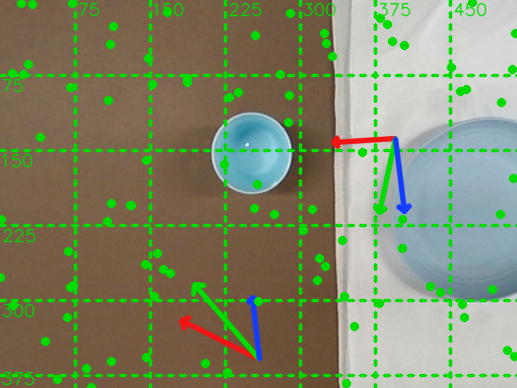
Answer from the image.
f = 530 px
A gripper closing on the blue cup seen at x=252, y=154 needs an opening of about 8.3 centimetres.
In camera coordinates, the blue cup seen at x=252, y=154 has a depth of 57.6 centimetres.
